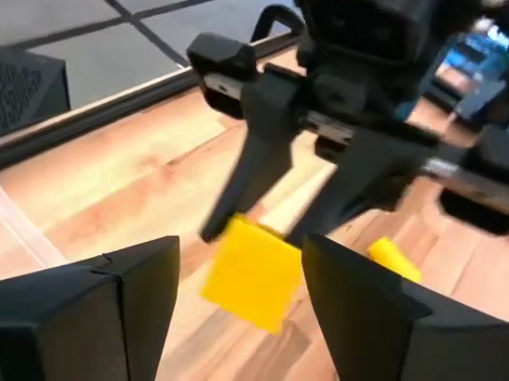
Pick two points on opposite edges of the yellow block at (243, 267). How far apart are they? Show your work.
True size ≈ 3.1 cm
Edges: (216, 254), (294, 293)
Size in the image = √((294 − 216)² + (293 − 254)²) = 87 px
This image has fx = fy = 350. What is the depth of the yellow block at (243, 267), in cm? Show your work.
Depth = focal length × true size ÷ size in the image = 350 × 3.1 ÷ 87 = 12.5 cm
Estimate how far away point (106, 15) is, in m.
2.170
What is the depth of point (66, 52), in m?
1.873
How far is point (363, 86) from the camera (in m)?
0.170
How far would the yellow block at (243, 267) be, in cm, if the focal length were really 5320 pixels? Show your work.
Depth = focal length × true size ÷ size in the image = 5320 × 3.1 ÷ 87 = 189.6 cm
